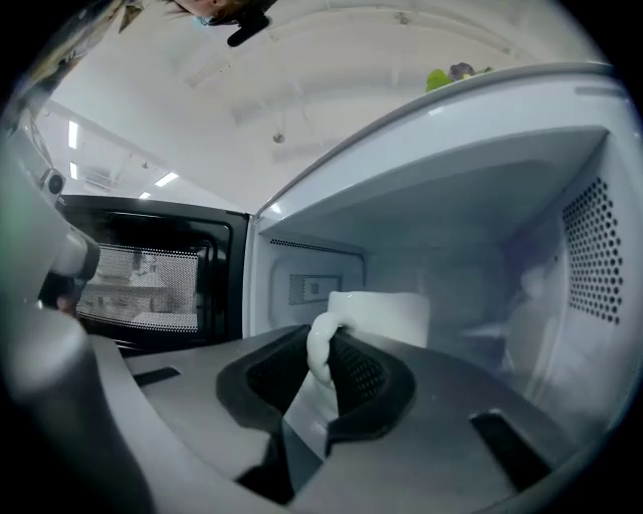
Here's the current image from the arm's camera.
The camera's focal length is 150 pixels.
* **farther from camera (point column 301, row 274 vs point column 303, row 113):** point column 303, row 113
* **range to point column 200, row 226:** 0.16 m
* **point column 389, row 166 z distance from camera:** 0.06 m
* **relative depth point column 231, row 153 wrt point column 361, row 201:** 2.18 m
